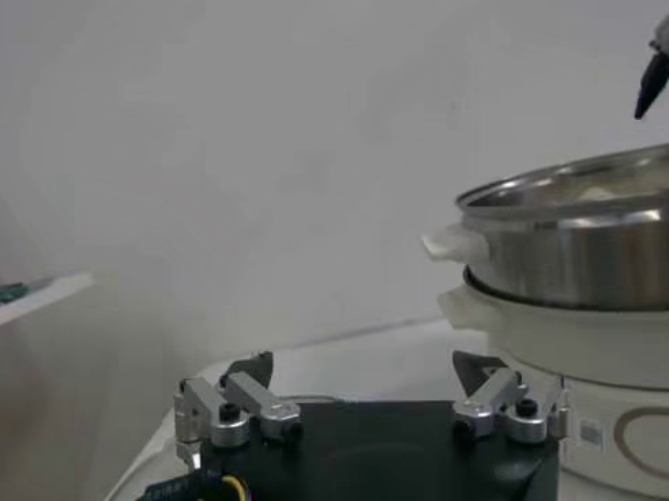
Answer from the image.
<question>I'm trying to tell which is farther from the camera, the point at (x=192, y=293) or the point at (x=572, y=467).</question>
<answer>It's the point at (x=192, y=293).</answer>
<question>What is the distance between the point at (x=626, y=286) and the point at (x=192, y=293), measured point to point? In centimetres, please.</question>
<answer>Somewhere around 63.4 centimeters.</answer>
<question>Which of the two, the point at (x=626, y=286) or the point at (x=389, y=86), is further from the camera?</question>
<answer>The point at (x=389, y=86), it's more distant.</answer>
